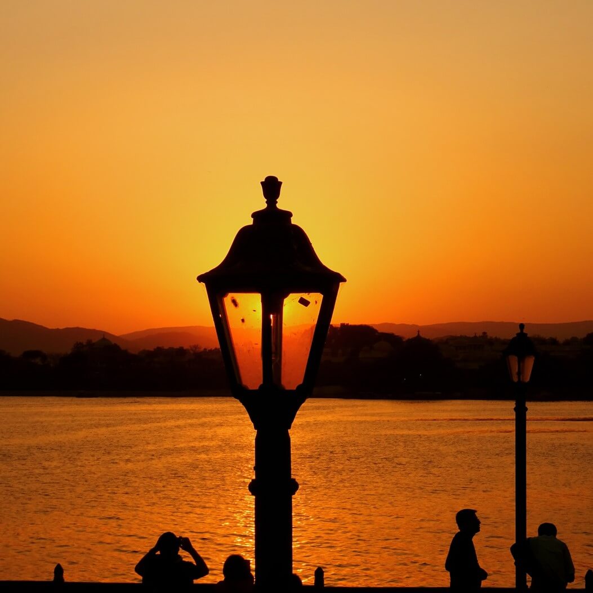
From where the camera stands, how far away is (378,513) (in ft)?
163

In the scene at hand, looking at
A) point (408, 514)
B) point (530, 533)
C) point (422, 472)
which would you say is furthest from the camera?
point (422, 472)

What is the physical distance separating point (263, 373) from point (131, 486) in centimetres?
6074

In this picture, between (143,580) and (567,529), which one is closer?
(143,580)

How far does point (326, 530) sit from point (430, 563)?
31.2ft

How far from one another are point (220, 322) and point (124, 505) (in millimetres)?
50512

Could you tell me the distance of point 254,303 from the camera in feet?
16.7

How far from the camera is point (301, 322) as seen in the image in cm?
506

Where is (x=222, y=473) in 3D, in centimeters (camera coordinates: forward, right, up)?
(7144, -518, -1245)

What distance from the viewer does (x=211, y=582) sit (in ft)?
104

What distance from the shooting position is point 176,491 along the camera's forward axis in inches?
2383

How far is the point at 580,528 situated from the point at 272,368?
42035 mm

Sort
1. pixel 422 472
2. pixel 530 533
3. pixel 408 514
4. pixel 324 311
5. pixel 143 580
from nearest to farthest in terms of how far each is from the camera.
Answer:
pixel 324 311, pixel 143 580, pixel 530 533, pixel 408 514, pixel 422 472

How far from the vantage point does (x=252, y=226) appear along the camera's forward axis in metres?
5.37

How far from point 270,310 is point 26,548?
37.3m

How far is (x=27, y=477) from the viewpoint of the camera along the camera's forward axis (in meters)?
71.1

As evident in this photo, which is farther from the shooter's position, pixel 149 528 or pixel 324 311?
pixel 149 528

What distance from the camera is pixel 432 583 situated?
31516mm

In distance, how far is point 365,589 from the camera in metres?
15.7

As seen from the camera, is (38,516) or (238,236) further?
(38,516)

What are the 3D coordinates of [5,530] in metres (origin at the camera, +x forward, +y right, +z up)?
(44.88, -12.81, -10.31)

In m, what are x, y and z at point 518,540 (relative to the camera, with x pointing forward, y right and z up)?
(12.70, 2.77, -3.04)

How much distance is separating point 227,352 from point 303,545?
35.0 metres
